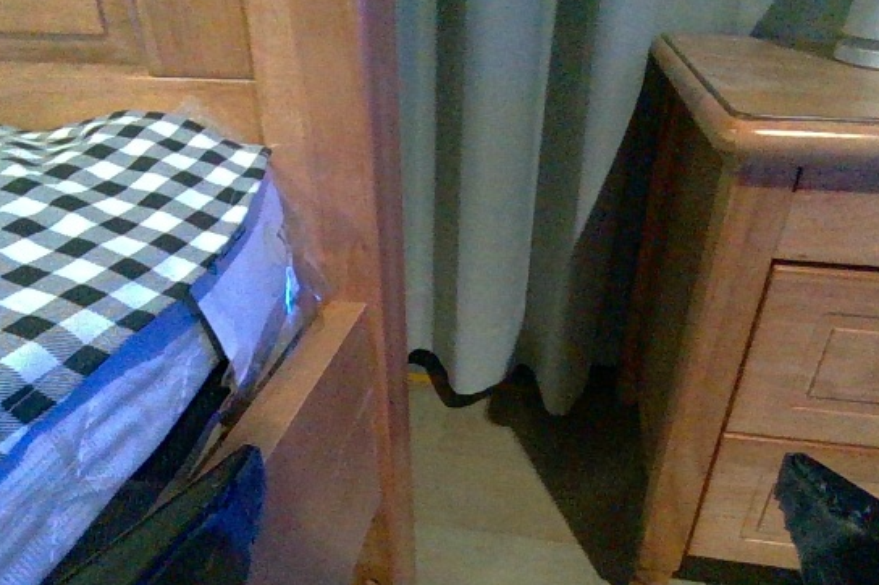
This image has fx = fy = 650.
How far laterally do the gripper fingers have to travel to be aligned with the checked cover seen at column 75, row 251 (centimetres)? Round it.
left 15

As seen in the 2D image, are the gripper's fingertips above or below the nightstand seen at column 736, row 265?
below

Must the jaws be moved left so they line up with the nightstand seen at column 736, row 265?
no

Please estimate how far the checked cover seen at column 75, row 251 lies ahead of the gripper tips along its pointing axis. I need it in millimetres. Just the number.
136

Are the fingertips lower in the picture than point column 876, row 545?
no

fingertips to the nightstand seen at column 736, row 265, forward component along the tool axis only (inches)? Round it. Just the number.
12

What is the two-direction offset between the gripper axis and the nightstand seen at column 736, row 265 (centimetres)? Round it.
right 17, then down 10

